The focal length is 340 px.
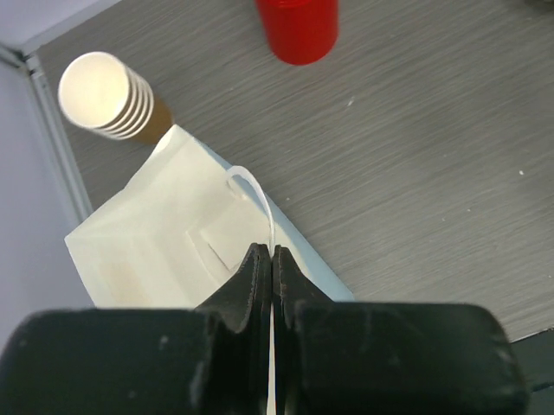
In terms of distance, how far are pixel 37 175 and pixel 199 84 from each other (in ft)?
1.000

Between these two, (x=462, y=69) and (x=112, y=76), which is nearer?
(x=112, y=76)

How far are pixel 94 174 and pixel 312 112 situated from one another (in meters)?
0.355

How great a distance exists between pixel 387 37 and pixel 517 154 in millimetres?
235

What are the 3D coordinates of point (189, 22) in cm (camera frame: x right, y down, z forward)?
(-13.9, -29.4, 52.8)

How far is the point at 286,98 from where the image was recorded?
19.47 inches

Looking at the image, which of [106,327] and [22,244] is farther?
[22,244]

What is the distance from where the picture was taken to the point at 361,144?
0.473m

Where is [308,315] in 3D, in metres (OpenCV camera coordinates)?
(0.003, 0.011, 0.035)

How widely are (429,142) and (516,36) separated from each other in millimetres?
179

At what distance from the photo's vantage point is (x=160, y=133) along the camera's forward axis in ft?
1.613

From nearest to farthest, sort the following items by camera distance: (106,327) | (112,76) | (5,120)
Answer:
(106,327), (112,76), (5,120)

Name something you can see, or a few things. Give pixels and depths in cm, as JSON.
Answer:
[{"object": "tan paper cup", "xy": [106, 101], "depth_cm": 39.0}]

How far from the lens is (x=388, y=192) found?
1.517ft

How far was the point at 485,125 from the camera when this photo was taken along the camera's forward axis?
1.467 ft

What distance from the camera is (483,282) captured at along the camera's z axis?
43.5 cm

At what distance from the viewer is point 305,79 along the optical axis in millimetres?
491

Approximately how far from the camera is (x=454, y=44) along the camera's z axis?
0.460 metres
